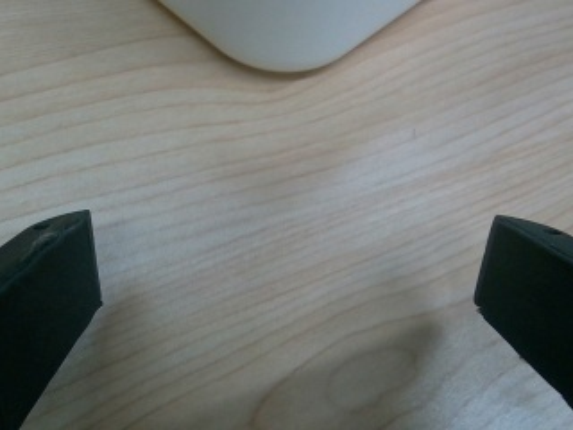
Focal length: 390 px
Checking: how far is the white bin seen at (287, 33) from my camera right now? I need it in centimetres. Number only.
12.0
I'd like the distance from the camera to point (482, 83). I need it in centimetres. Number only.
15.2
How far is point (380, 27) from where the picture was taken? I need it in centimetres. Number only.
14.9
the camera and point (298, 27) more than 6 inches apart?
no
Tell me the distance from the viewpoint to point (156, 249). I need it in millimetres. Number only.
107
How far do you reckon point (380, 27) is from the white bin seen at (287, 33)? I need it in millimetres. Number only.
47
